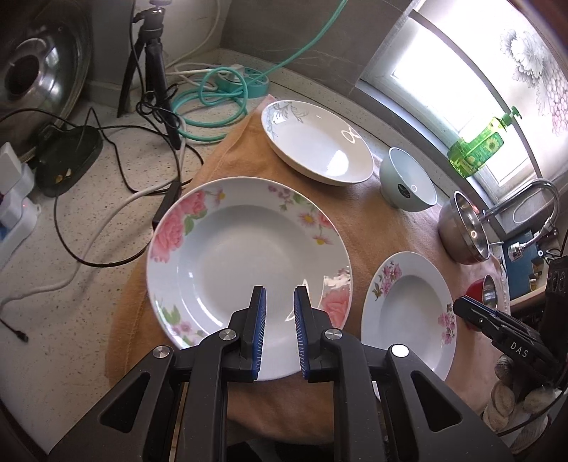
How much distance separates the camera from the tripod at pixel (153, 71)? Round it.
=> 18 cm.
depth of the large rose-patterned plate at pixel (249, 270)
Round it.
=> 20 cm.
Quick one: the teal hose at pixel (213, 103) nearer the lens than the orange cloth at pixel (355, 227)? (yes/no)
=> No.
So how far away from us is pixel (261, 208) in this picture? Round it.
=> 21 cm.
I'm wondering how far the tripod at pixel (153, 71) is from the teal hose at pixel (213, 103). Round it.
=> 16 cm.
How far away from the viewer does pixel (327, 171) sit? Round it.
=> 29 cm.
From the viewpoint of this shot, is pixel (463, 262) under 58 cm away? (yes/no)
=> Yes.
